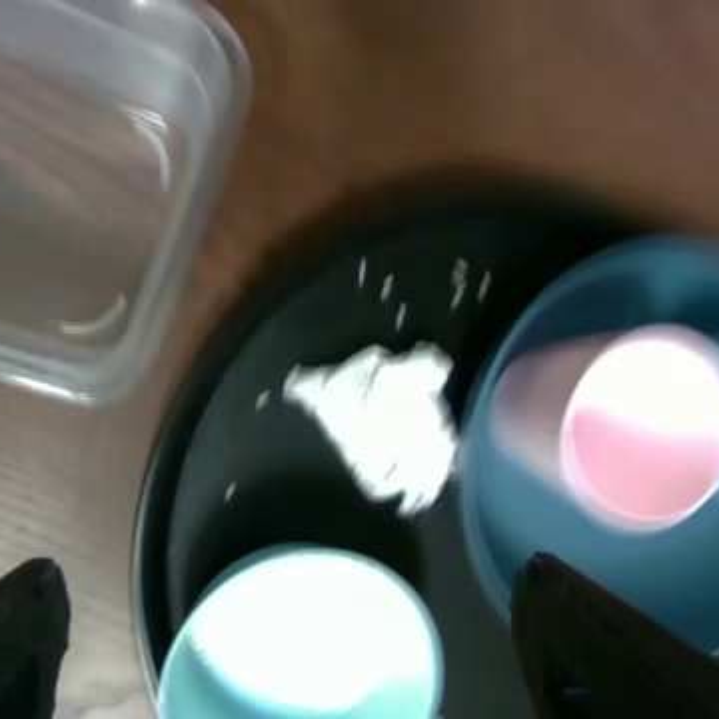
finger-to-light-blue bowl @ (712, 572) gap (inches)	13
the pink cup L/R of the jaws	right
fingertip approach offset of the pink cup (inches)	6
